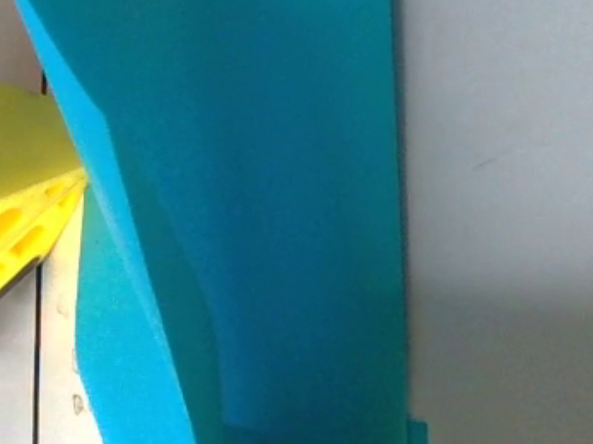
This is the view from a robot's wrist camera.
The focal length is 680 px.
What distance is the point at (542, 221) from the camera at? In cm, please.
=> 7.5 cm or so.
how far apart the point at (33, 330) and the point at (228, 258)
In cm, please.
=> It comes to 10.0 cm.
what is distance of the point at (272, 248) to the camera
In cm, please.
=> It's about 9.9 cm away.
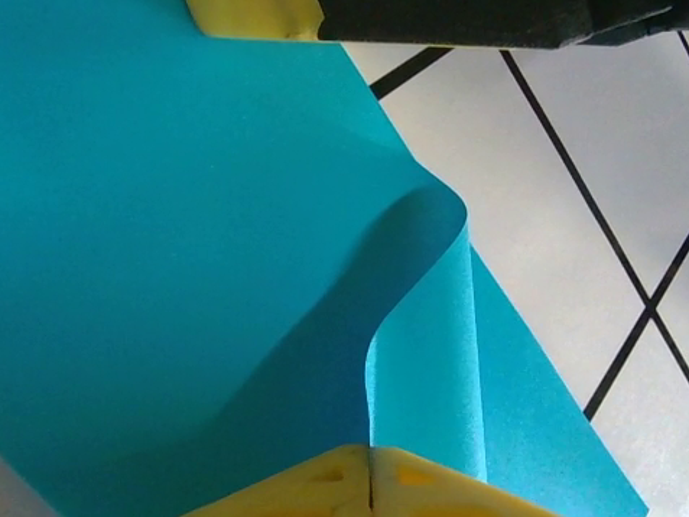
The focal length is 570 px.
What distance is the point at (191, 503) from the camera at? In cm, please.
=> 9.5 cm or so.
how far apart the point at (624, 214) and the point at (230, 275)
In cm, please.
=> It comes to 13.1 cm.
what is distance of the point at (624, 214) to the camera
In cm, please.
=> It's about 17.6 cm away.
